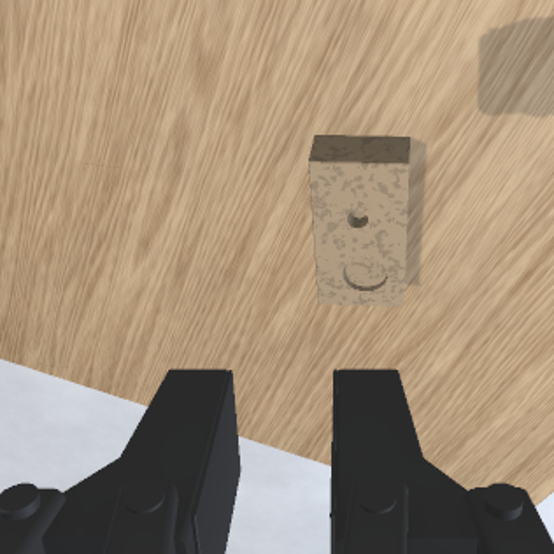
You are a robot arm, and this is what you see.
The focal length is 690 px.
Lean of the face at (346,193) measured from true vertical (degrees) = 90
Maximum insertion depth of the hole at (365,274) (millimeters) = 3
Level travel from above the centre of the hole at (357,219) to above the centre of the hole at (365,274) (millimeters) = 30
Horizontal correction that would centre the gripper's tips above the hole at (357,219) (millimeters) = 76
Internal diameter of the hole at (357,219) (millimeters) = 9
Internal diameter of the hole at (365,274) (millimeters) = 20
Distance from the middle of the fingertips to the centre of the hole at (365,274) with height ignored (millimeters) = 106
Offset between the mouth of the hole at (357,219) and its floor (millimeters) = 7
